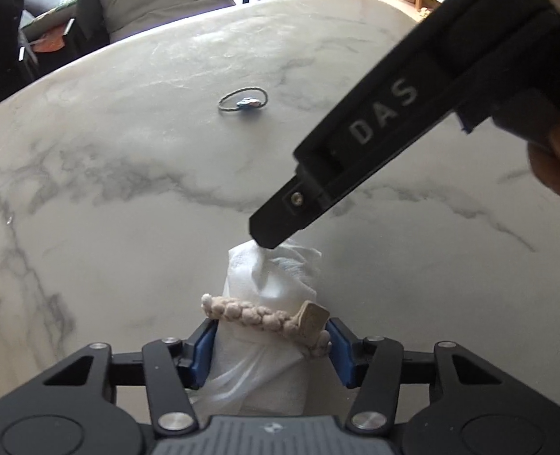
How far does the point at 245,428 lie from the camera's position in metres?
0.05

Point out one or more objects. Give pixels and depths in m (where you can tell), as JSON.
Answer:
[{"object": "beige braided band", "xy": [263, 317]}, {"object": "small hair tie", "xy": [243, 101]}, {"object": "shopping bag", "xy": [268, 281], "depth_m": 0.134}]

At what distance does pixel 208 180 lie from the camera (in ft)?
0.73

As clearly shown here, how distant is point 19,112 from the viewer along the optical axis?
0.908 feet

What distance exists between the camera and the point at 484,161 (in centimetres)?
24.0

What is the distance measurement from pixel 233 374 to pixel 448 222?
0.575 feet

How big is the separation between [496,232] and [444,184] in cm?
5.5

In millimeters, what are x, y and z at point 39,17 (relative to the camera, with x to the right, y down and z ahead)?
(-813, -742, 724)

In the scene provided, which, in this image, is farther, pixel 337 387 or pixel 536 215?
pixel 536 215

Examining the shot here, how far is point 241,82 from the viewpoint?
27.6cm

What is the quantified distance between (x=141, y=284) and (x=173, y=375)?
12.5 centimetres

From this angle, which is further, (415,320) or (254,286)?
(415,320)

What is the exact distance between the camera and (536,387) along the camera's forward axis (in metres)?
0.15

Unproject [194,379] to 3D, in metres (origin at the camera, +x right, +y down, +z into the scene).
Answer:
(-0.028, 0.049, 0.096)

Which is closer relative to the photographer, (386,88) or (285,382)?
(386,88)

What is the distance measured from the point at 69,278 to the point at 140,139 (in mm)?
123

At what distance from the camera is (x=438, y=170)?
0.760ft

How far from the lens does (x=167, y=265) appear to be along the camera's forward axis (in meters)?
0.19
